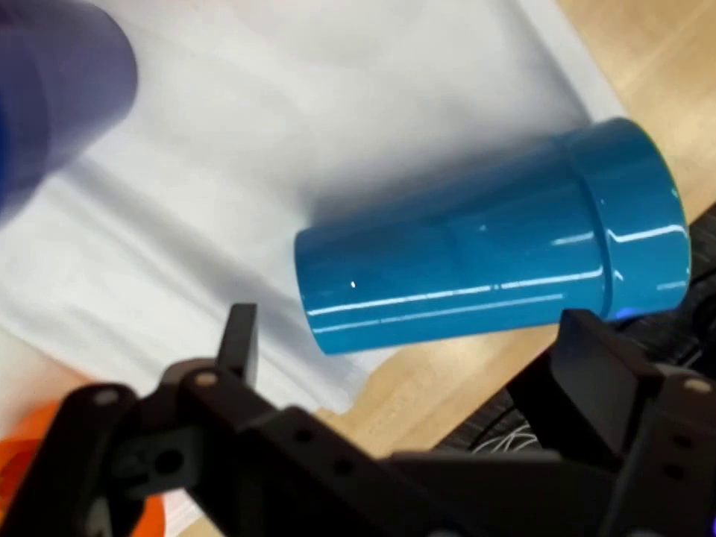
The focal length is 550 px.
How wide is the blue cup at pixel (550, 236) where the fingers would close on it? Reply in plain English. 71 millimeters
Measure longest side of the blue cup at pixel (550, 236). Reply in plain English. Probably 152 millimeters.
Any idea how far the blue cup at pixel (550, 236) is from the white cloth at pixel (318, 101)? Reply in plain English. It's about 128 millimeters.
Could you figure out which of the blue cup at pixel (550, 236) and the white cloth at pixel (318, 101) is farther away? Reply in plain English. The white cloth is more distant.
